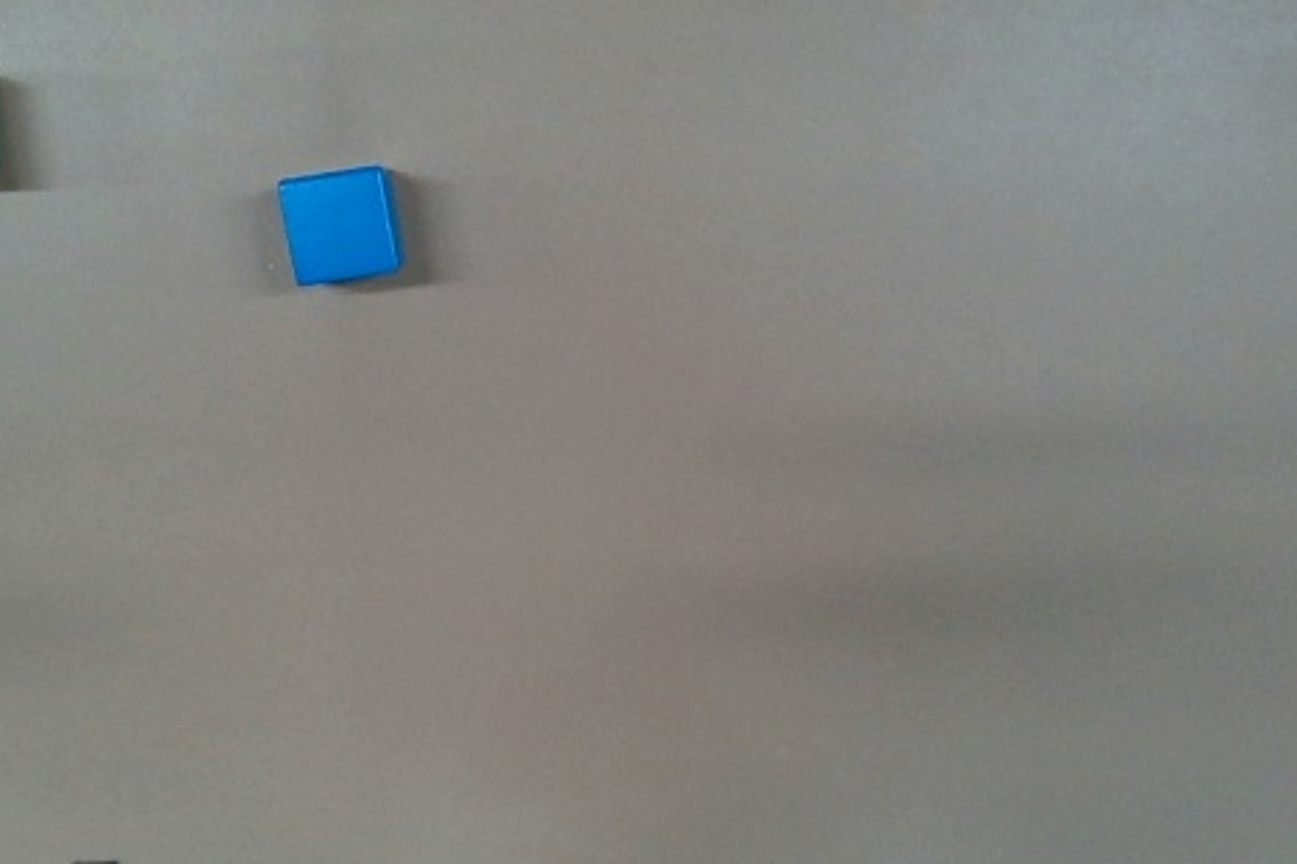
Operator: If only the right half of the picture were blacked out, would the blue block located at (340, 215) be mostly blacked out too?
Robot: no
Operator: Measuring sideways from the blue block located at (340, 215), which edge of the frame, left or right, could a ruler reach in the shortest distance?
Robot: left
